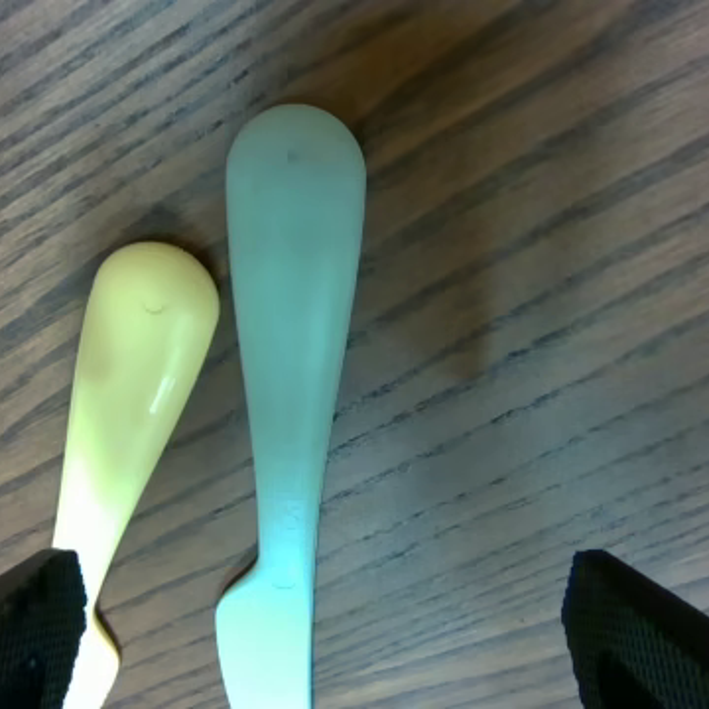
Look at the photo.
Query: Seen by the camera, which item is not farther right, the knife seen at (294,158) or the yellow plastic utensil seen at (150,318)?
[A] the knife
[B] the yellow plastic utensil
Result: [B] the yellow plastic utensil
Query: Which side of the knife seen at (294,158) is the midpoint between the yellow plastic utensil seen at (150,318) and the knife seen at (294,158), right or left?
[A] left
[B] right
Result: [A] left
